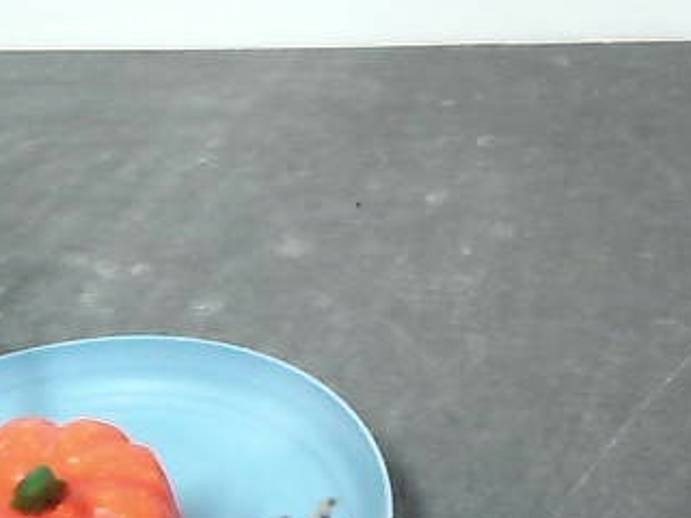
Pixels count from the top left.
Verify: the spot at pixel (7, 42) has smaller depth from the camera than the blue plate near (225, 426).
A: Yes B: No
B: No
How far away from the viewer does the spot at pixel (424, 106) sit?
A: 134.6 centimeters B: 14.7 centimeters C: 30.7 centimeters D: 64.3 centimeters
D: 64.3 centimeters
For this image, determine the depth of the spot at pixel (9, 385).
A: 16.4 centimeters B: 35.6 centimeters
B: 35.6 centimeters
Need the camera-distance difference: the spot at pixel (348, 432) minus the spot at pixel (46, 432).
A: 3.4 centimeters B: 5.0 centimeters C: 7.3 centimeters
B: 5.0 centimeters
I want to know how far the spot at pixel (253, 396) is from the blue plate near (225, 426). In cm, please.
1.5 centimeters
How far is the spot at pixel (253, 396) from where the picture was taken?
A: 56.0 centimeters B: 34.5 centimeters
B: 34.5 centimeters
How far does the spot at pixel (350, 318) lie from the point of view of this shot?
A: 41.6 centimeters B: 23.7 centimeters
A: 41.6 centimeters
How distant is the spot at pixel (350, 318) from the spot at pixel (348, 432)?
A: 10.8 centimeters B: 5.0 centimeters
A: 10.8 centimeters
